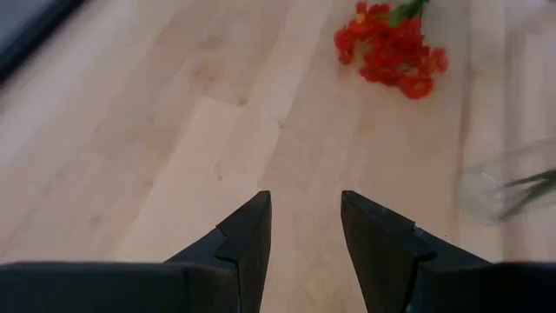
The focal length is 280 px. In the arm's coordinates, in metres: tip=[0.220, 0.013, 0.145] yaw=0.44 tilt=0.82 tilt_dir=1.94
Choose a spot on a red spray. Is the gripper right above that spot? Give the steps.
Red spray: pixel (391, 48)
Going straight down, the gripper lands at: (279, 260)
Offset right in the image ≈ 0.136 m
Offset up in the image ≈ 0.243 m
Image right, in the arm's axes = (cos(yaw), sin(yaw)) = (cos(0.44), sin(0.44)) = (0.905, 0.426)
Image up, in the arm's axes = (-sin(yaw), cos(yaw)) = (-0.426, 0.905)
Move = offset right · image right + offset up · image up = 0.136 · (0.905, 0.426) + 0.243 · (-0.426, 0.905) = (0.020, 0.278) m
Target = tip + move = (0.220, 0.013) + (0.020, 0.278) = (0.240, 0.291) m
Distance to move = √(0.020² + 0.278²) = 0.279 m
Lined up (within 0.02 m)? 0.279 ≥ 0.02, so no
